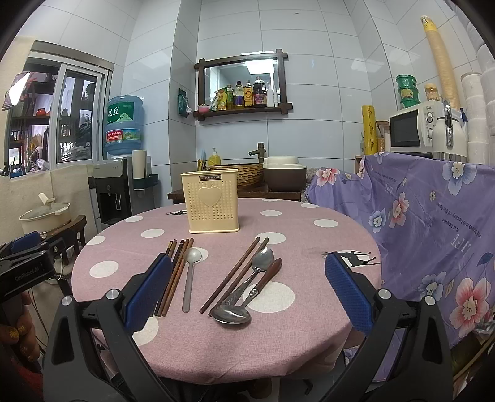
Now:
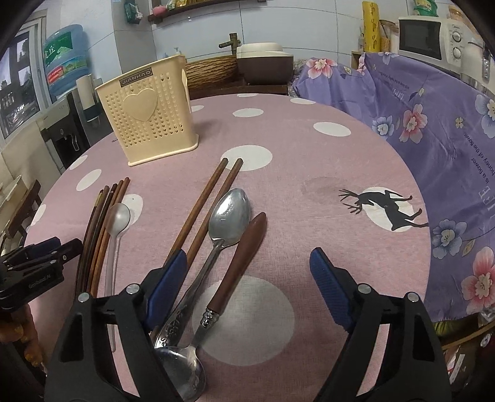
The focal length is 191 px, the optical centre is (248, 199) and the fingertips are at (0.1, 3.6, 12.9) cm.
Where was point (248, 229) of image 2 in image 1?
[272, 263]
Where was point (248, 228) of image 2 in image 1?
[272, 263]
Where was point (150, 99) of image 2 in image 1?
[217, 194]
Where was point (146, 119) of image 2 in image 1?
[211, 206]
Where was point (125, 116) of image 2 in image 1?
[197, 199]
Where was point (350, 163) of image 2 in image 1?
[333, 240]
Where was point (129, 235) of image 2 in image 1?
[200, 264]
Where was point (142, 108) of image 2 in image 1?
[210, 198]
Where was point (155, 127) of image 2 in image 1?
[215, 212]
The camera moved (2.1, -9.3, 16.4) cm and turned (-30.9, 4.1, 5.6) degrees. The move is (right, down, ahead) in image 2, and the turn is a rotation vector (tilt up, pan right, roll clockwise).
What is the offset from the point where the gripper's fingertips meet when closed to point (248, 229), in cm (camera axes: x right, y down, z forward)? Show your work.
In image 1: (272, 263)
Lens distortion: too large to triangulate
Estimated depth ≈ 15.6 cm
Right of the camera = (x − centre x) × depth / focal length = (248 − 248) × 15.6 / 191 = 0.0 cm
Down from the camera = (y − centre y) × depth / focal length = (229 − 199) × 15.6 / 191 = 2.5 cm
Offset = (right, down, depth) − fingertips = (0.0, 2.5, 15.6) − (0.1, 3.6, 12.9) = (-0.1, -1.1, 2.7) cm
Between the fingers? no
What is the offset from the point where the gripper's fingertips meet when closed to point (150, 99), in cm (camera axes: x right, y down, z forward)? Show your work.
In image 1: (217, 194)
Lens distortion: too large to triangulate
Estimated depth ≈ 22.0 cm
Right of the camera ≈ -14.0 cm
Down from the camera ≈ -14.4 cm
Offset = (right, down, depth) − fingertips = (-14.0, -14.4, 22.0) − (0.1, 3.6, 12.9) = (-14.1, -18.0, 9.1) cm
Between the fingers? no
